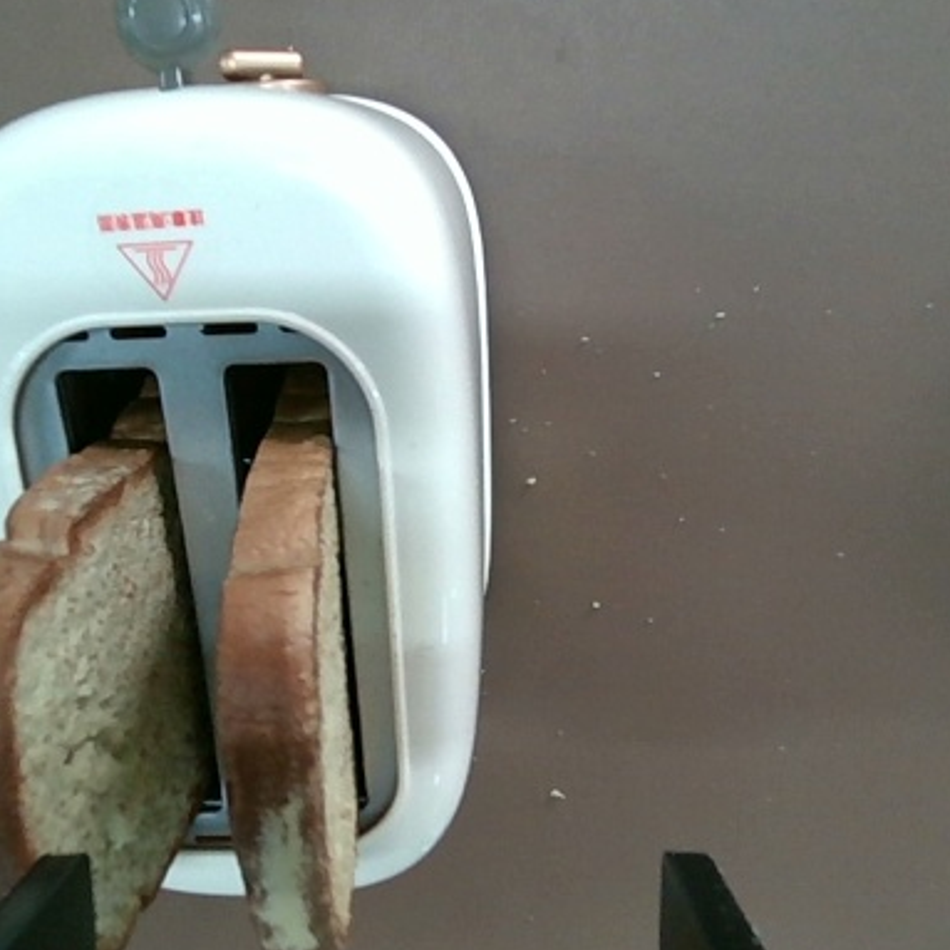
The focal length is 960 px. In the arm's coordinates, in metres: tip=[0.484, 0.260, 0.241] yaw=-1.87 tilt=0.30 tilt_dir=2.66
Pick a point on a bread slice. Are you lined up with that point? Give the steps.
Bread slice: at (281, 703)
Spot straight below the gripper: (420, 625)
Error right in the image ≈ -0.019 m
Error up in the image ≈ 0.022 m, after correcting for the viewing angle (in raw pixels, the point is below the landing spot)
Image right, in the arm's axes = (cos(yaw), sin(yaw)) = (cos(-1.87), sin(-1.87)) = (-0.295, -0.956)
Image up, in the arm's axes = (-sin(yaw), cos(yaw)) = (0.956, -0.295)
Move = error right * image right + error up * image up = -0.019 * (-0.295, -0.956) + 0.022 * (0.956, -0.295) = (0.027, 0.012) m
Target = tip + move = (0.484, 0.260) + (0.027, 0.012) = (0.511, 0.272) m
Length of the move = sqrt(0.027^2 + 0.012^2) = 0.030 m
Lined up (within 0.02 m)? 0.030 >= 0.02, so no
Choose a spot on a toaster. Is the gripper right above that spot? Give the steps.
Toaster: at (194, 239)
Spot straight below the gripper: (420, 625)
Error right in the image ≈ -0.048 m
Error up in the image ≈ 0.095 m
Image right, in the arm's axes = (cos(yaw), sin(yaw)) = (cos(-1.87), sin(-1.87)) = (-0.295, -0.956)
Image up, in the arm's axes = (-sin(yaw), cos(yaw)) = (0.956, -0.295)
Move = error right * image right + error up * image up = -0.048 * (-0.295, -0.956) + 0.095 * (0.956, -0.295) = (0.105, 0.018) m
Target = tip + move = (0.484, 0.260) + (0.105, 0.018) = (0.589, 0.278) m
Length of the move = sqrt(0.105^2 + 0.018^2) = 0.107 m
Lined up (within 0.02 m)? 0.107 >= 0.02, so no
